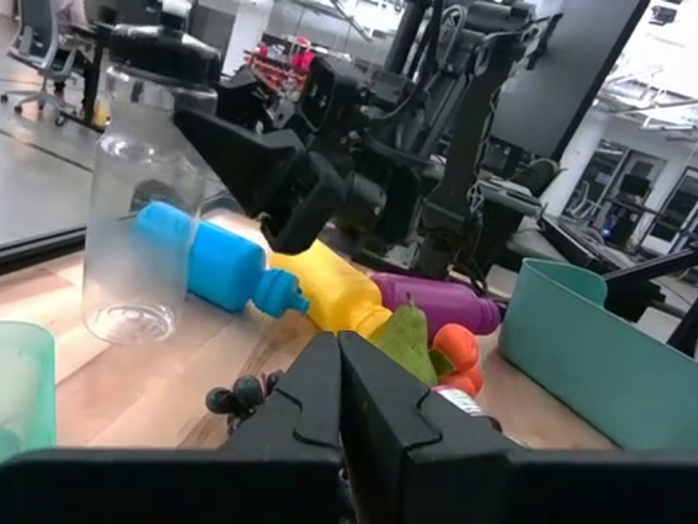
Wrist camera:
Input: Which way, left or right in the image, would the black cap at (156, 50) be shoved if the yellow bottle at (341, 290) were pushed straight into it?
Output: Left
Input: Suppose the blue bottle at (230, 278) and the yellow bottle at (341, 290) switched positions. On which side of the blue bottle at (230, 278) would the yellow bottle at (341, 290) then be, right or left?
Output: Left
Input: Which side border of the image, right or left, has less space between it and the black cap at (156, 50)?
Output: Left
